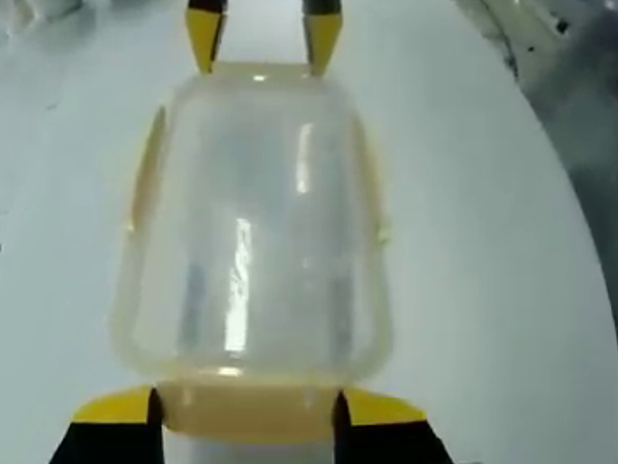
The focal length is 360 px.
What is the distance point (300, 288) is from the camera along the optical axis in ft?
0.663

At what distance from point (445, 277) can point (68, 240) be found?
0.319 metres

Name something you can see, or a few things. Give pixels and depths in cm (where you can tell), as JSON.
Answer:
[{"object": "clear food container", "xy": [252, 230]}, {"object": "yellow end latch", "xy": [249, 412], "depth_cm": 11.1}]

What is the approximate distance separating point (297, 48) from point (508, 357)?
0.395m

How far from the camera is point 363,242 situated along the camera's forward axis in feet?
0.740

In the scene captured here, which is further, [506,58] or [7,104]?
[506,58]

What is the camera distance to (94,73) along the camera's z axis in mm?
397

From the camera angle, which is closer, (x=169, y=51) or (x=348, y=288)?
(x=348, y=288)

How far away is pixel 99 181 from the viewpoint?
0.304 m

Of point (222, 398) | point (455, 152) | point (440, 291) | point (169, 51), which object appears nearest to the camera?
point (222, 398)

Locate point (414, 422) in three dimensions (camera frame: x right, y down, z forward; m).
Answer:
(0.031, 0.051, 0.085)

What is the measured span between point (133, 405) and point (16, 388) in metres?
0.234

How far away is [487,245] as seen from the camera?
27.6 centimetres

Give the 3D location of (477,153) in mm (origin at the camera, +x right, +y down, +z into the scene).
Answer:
(169, -74, 323)

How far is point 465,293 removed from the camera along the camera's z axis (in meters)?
0.256

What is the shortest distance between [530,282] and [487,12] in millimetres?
2395

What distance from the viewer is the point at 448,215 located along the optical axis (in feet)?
0.947

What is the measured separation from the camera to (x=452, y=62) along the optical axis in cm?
39.7
